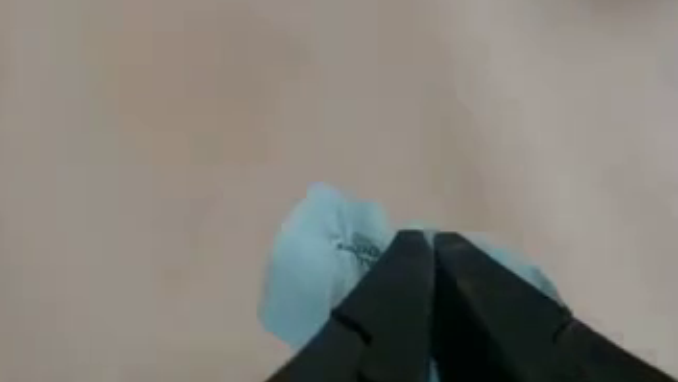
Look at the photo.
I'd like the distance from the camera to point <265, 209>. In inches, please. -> 8.4 inches
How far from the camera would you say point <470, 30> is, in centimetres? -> 29.4 centimetres
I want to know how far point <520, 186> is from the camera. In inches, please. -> 10.4 inches
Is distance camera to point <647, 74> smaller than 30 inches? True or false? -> true
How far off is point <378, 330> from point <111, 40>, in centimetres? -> 17.6 centimetres
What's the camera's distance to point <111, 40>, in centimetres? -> 21.6 centimetres
